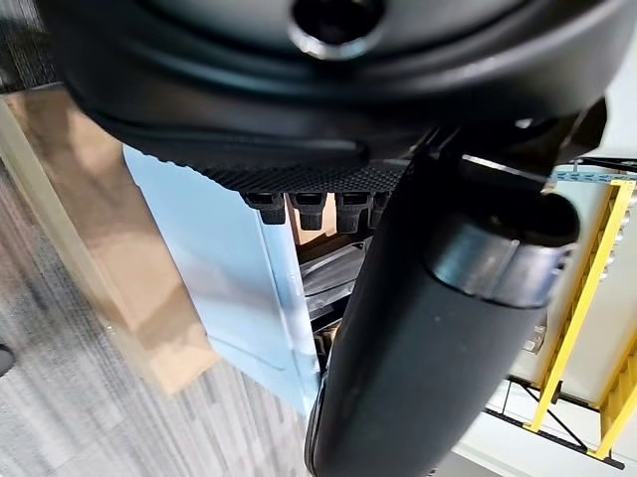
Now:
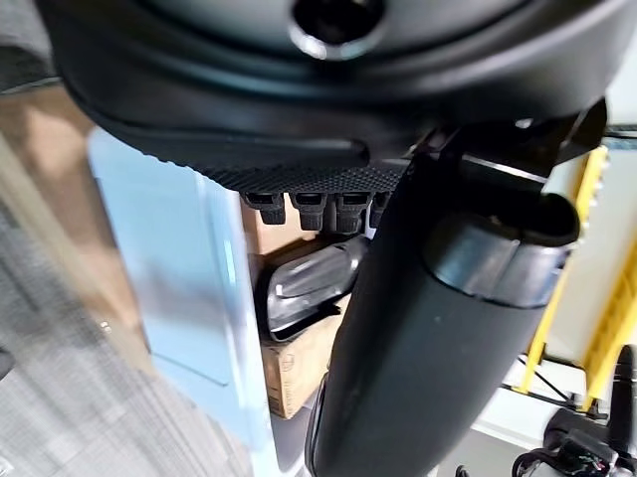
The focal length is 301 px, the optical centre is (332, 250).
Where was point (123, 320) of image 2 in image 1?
[129, 326]
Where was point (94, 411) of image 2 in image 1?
[91, 417]
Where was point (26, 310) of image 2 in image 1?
[33, 308]
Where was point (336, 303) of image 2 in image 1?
hidden
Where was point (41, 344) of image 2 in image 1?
[44, 344]
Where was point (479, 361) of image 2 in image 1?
on the gripper
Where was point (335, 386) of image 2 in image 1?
on the gripper
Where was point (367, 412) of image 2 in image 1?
on the gripper
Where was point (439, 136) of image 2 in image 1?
on the gripper
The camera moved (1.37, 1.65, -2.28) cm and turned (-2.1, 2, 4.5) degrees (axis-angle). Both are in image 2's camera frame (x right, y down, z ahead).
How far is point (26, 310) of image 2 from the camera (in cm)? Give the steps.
In image 1: (33, 308)
Lens distortion: small
Without the rotation = (33, 308) rotated by (2.1, -2, -4.5) degrees = (19, 323)
Shift in y = 323 - 310 = 13 px
Pixels from centre = 323 - 250 = 73 px
Depth = (focal length * move down - pixels from centre * move ahead) / shift = (301 * 1.65 - 73 * (-2.28)) / 13 = (496.65 - (-166.44)) / 13 = 663.09 / 13 = 51.0 cm
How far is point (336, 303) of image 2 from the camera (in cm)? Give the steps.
In image 1: hidden, so can't triangulate
Depth by eye ~ 55.0 cm
